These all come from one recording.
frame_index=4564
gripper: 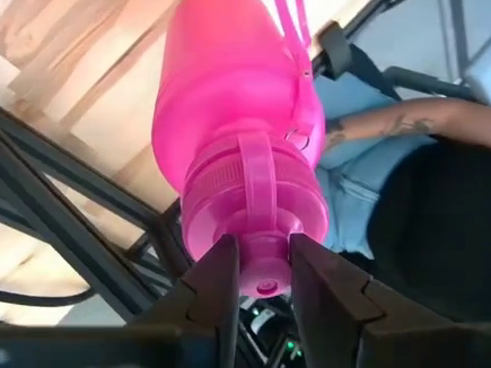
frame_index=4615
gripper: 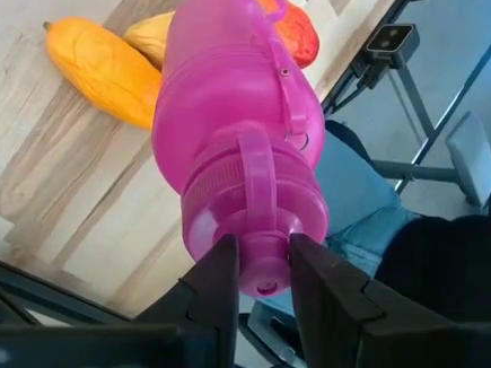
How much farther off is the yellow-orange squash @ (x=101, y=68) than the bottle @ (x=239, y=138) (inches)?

5.4 inches.

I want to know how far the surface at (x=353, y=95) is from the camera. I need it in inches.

Looks like 17.6 inches.

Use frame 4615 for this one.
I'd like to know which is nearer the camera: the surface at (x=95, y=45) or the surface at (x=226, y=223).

That would be the surface at (x=226, y=223).

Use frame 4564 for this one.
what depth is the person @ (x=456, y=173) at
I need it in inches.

Estimated at 24.4 inches.

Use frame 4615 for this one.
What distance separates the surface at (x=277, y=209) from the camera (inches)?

Roughly 4.2 inches from the viewpoint.

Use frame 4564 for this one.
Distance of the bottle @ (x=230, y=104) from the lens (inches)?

The camera is 5.2 inches from the bottle @ (x=230, y=104).

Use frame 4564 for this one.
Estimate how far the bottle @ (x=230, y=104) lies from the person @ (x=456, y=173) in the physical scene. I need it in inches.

roughly 23.8 inches

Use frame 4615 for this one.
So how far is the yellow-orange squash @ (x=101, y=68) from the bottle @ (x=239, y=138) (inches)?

That's roughly 7.1 inches.

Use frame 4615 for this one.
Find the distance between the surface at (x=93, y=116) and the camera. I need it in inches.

I'd say 12.0 inches.

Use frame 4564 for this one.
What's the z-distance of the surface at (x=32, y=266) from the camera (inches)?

Depth: 13.7 inches.

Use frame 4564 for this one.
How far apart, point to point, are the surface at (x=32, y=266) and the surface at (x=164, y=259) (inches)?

Roughly 5.2 inches in a straight line.

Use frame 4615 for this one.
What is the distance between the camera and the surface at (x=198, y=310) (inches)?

The depth is 2.4 inches.

